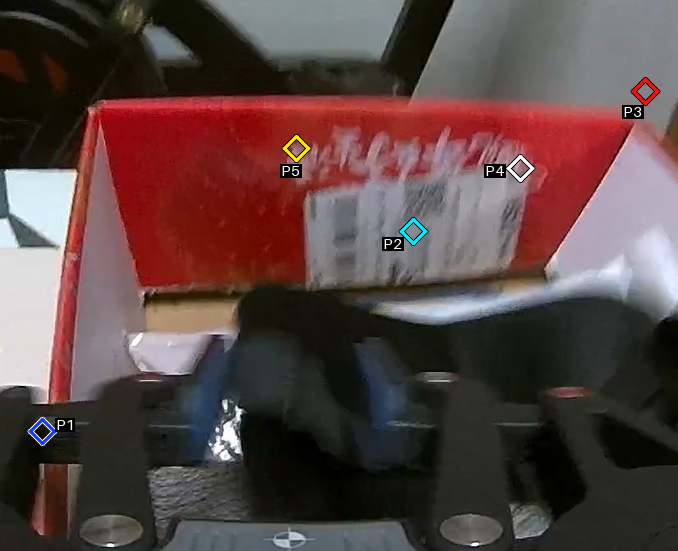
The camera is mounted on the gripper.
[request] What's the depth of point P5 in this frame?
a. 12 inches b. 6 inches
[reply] a
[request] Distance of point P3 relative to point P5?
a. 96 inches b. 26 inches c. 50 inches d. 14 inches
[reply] b
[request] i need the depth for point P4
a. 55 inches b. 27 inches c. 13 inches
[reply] c
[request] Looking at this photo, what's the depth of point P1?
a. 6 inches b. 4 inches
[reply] b
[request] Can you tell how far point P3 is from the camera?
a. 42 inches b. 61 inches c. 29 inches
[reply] c
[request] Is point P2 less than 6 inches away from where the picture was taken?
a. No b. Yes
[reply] a
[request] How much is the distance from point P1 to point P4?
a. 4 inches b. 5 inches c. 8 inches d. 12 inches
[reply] d
